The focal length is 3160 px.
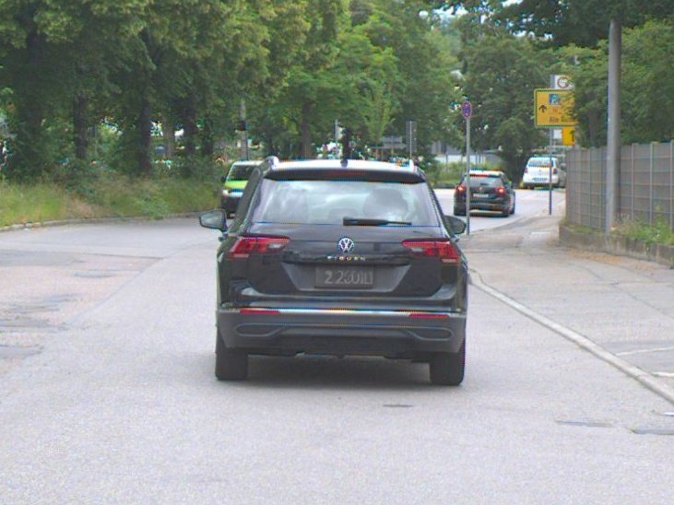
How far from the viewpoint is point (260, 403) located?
2073cm

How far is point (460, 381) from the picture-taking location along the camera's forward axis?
76.9 ft

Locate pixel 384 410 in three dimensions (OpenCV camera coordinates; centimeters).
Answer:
(30, 100, 2020)

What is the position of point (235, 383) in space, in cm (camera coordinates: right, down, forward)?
(-72, 93, 2249)

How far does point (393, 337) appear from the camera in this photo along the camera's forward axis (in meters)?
21.6

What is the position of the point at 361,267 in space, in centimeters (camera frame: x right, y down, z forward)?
(17, 10, 2158)

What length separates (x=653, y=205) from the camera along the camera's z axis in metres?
51.3

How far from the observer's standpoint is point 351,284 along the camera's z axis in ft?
71.5

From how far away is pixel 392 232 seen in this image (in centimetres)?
2163

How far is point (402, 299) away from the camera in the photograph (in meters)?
21.7

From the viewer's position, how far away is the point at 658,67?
55331mm

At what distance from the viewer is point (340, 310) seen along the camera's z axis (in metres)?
21.6
